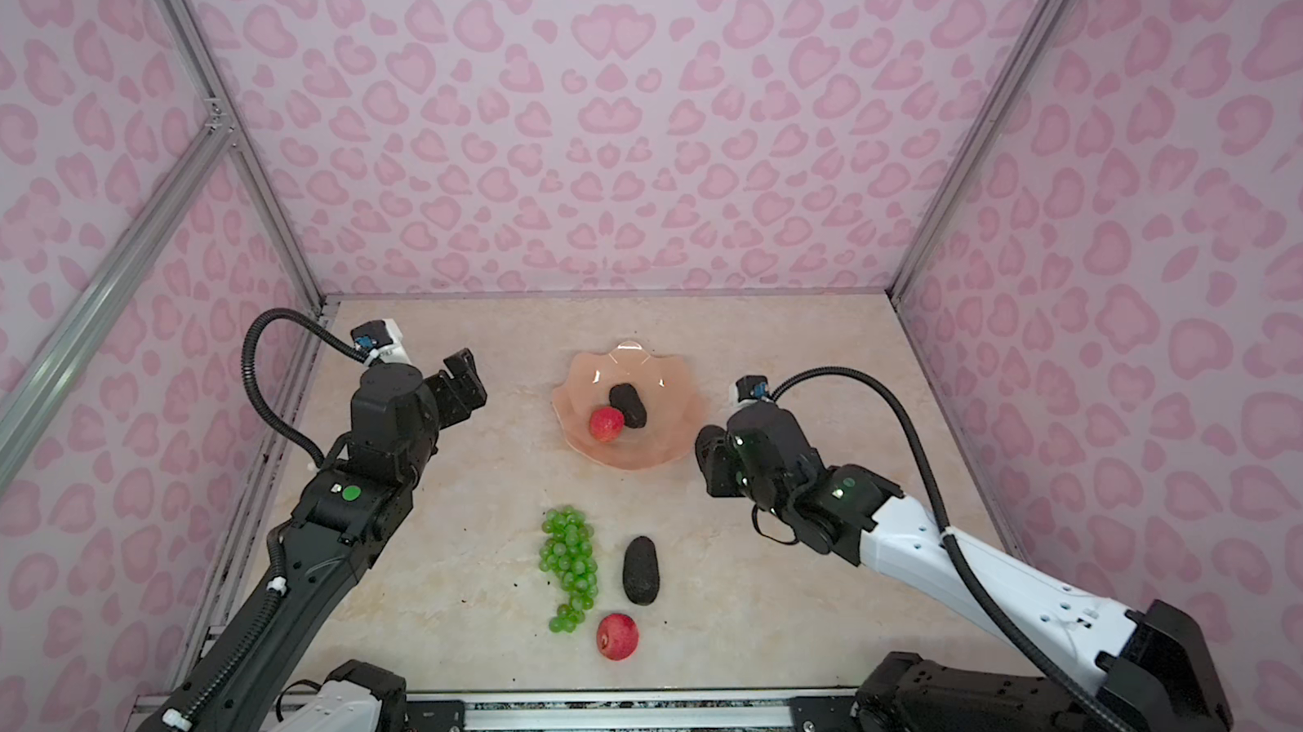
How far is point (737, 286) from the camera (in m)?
1.263
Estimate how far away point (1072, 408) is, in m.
0.852
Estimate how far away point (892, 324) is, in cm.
119.4
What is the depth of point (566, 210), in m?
1.119
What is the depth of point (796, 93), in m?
0.960
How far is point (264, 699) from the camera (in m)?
0.440
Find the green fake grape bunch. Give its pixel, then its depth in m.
(568, 553), 0.850 m
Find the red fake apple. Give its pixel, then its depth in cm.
(618, 638), 77.7 cm
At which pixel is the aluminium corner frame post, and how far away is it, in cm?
(176, 15), 82.5 cm
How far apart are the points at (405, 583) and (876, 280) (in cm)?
105.1
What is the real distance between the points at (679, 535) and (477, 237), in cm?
65.0
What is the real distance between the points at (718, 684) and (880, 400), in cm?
43.3
